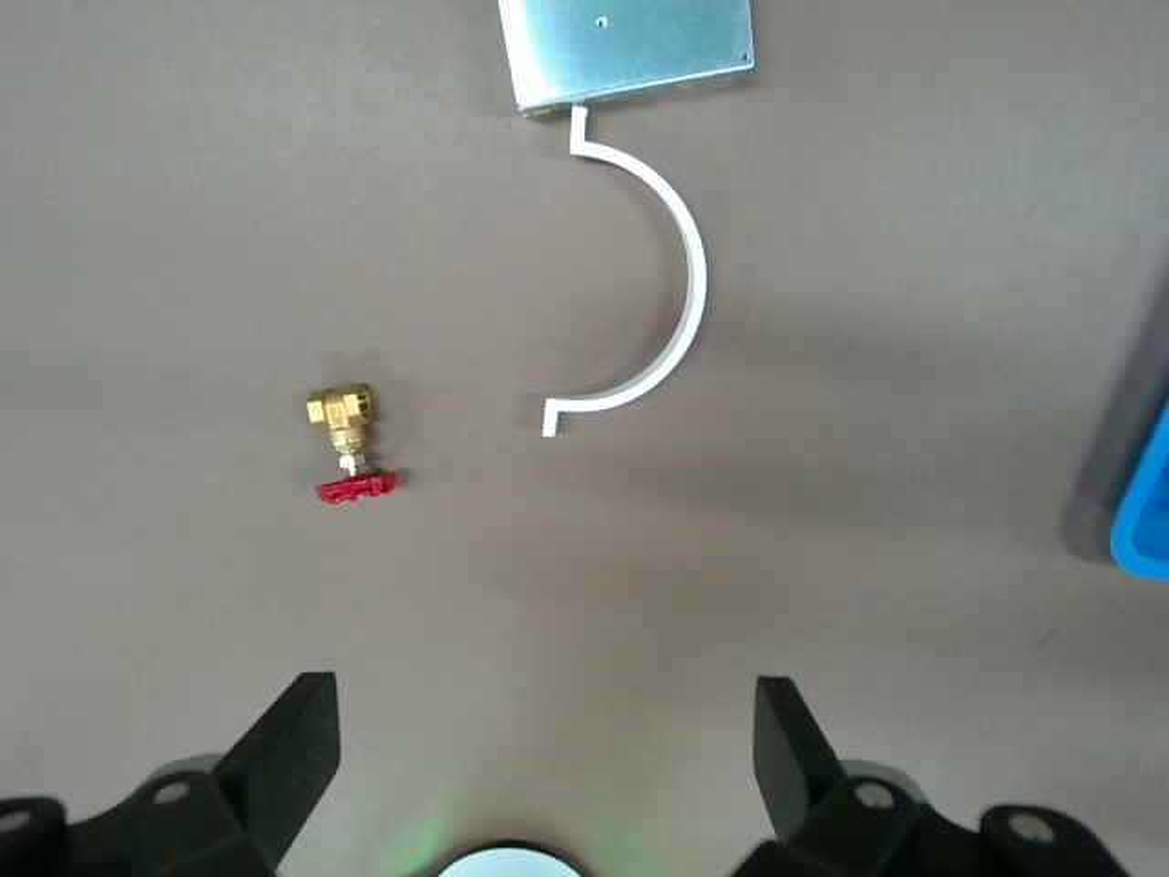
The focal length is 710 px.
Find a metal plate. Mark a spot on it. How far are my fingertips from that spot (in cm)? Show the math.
Where the fingertips would meet: pixel (545, 714), depth ≈ 16.4 cm
Metal plate: pixel (574, 50), depth ≈ 37.5 cm
Ahead = object depth − fingertip depth = 37.5 − 16.4 = 21.1 cm
Right of the fingertips ≈ 0.2 cm
Down from the fingertips ≈ -27.3 cm
Distance = √(ahead² + right² + down²) = √(21.1² + 0.2² + (-27.3)²) = 34.5 cm
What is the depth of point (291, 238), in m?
0.440
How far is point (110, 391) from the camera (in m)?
0.470
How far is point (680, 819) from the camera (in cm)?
59.8
